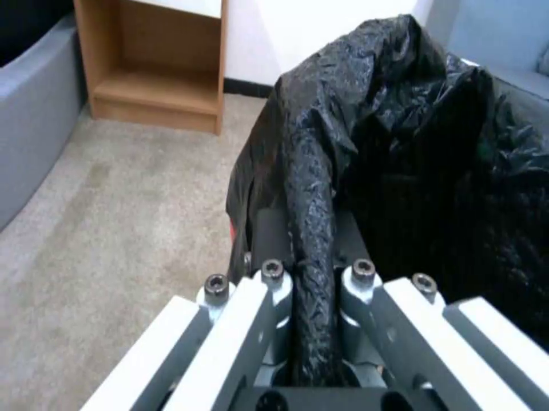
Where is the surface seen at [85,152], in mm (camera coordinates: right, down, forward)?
(-505, -103, 738)

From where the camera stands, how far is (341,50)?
0.144 meters

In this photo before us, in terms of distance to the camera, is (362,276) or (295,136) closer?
(362,276)

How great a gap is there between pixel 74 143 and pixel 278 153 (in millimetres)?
832

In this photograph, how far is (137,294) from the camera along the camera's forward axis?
49.6cm

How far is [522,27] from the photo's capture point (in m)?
1.037

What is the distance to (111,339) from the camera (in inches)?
17.18

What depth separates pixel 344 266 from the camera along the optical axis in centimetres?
10.2

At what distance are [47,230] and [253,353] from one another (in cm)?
65.1

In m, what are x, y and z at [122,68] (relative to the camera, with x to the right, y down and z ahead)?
(-0.541, -0.359, 0.982)

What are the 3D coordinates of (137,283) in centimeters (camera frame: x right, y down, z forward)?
(-25.2, 11.1, 51.0)

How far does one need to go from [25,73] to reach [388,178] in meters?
0.740

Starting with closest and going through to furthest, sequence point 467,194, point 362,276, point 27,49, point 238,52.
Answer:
1. point 362,276
2. point 467,194
3. point 27,49
4. point 238,52

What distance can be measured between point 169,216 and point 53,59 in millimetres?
409

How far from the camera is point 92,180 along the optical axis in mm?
671

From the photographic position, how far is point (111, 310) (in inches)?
18.44

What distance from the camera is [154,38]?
105.2 cm

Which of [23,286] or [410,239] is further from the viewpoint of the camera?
[23,286]

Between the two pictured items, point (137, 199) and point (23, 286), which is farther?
point (137, 199)

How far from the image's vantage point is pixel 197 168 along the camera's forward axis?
78.6 centimetres

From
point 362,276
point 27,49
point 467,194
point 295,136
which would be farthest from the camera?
point 27,49

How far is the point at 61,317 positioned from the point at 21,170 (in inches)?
11.12

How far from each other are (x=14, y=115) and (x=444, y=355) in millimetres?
738
